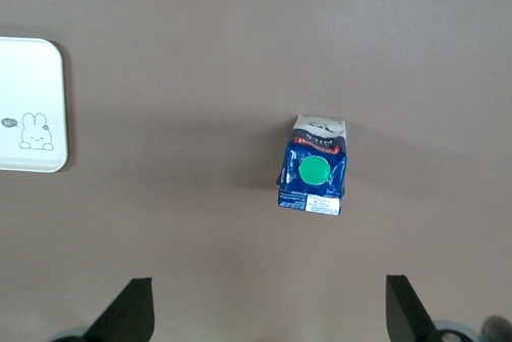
Operator: find the forward offset of the milk from the fingertips along the tool axis
Robot: ~27.8 cm
Operator: Which side of the fingers is the milk on, and how far over?
Robot: Right 3.3 cm
